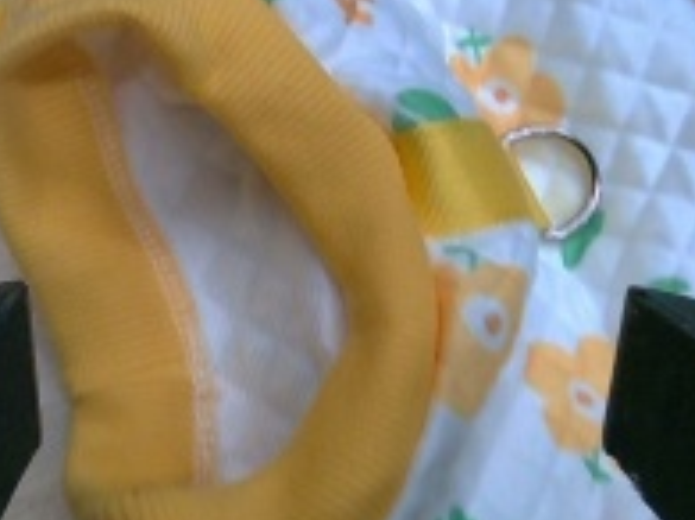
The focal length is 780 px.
The spot at pixel (x=632, y=169) or the spot at pixel (x=326, y=283): which one is farther away from the camera?
My answer is the spot at pixel (x=632, y=169).
The spot at pixel (x=197, y=179) — depth? Give it in centimetres. A rough figure will do.
14 cm or so.
Say the depth of the spot at pixel (x=639, y=69). Give it in centimetres. A rough figure will do.
It's about 17 cm away.
Distance of the spot at pixel (x=497, y=457) from the lens? Give it in centimetres. A rough figure will do.
Close to 13 cm.
Need depth of the spot at pixel (x=208, y=439) from the camera. Give it in centimetres. A rough figure will do.
The camera is 12 cm from the spot at pixel (x=208, y=439).
camera to the spot at pixel (x=400, y=55) distance pls
Give it in centimetres. A rough figure will do.
It's roughly 14 cm from the lens.
Find the distance between the spot at pixel (x=400, y=55) and the spot at pixel (x=497, y=457). Give it in centimetres. A rough figure will do.
My estimate is 7 cm.
